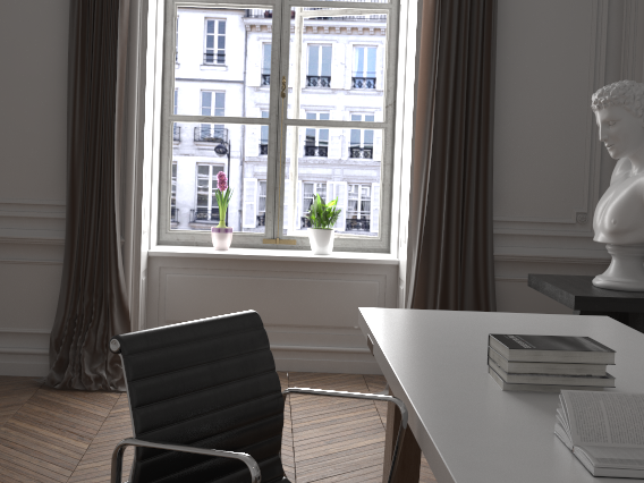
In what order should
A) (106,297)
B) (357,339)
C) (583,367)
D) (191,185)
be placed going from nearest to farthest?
(583,367)
(106,297)
(357,339)
(191,185)

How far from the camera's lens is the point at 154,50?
5785mm

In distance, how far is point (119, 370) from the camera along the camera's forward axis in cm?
536

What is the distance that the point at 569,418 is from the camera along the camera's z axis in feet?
6.48

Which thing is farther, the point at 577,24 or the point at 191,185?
the point at 191,185

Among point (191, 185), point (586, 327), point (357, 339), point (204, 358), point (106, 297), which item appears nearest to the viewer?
point (204, 358)

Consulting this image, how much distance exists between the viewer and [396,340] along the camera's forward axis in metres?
3.02

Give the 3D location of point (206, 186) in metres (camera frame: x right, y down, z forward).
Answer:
(-1.04, -0.50, 9.03)

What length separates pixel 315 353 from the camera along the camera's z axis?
19.6 ft

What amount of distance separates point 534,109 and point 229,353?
3.75 m

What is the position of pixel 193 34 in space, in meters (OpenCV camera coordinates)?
(-1.16, -1.86, 8.88)

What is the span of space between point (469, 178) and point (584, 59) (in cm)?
94

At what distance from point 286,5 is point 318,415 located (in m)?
2.57

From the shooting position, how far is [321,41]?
8984mm

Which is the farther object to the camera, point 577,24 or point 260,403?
point 577,24

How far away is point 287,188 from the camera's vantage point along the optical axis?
29.9ft

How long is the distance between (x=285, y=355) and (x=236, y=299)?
438 millimetres

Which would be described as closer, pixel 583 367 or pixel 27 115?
pixel 583 367

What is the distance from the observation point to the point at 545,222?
18.5 feet

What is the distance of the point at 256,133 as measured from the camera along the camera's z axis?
9.04 meters

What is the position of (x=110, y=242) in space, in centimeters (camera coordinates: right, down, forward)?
(-115, 0, 540)

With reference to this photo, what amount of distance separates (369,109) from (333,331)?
3.51 m

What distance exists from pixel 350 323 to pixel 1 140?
7.46 ft
